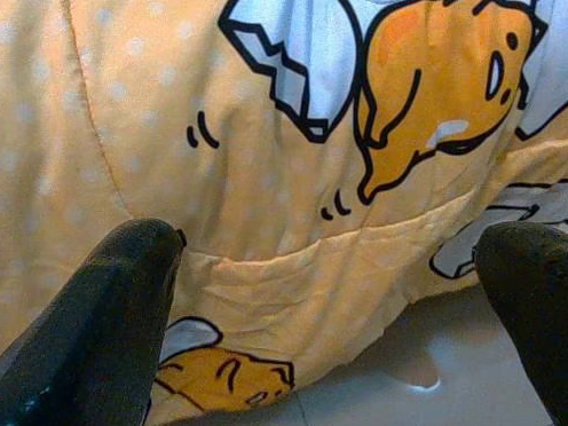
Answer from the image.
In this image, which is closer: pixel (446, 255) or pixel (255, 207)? Pixel (255, 207).
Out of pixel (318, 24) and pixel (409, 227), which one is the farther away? Pixel (409, 227).
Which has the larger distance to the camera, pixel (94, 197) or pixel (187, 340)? Pixel (187, 340).
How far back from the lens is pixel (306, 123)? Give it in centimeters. 30.5cm.
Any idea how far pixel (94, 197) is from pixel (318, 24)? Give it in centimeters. 17.5cm.
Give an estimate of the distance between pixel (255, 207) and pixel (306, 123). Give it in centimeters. 6.8cm.
